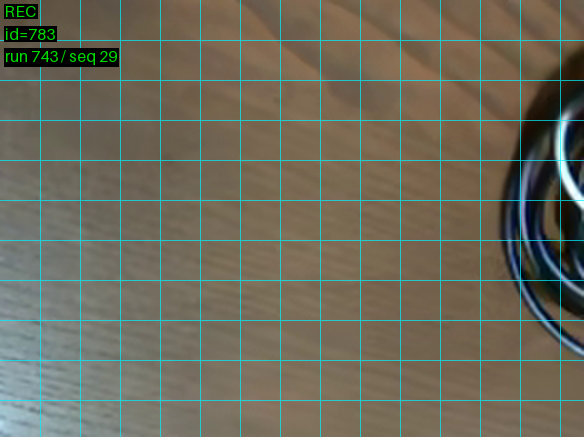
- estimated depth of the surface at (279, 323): 26.1 centimeters
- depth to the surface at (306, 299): 26.2 centimeters
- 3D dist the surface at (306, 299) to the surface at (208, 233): 4.3 centimeters
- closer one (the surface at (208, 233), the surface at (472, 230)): The surface at (208, 233)
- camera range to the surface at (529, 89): 27.3 centimeters
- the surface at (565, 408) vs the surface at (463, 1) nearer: The surface at (463, 1)
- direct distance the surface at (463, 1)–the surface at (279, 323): 11.4 centimeters
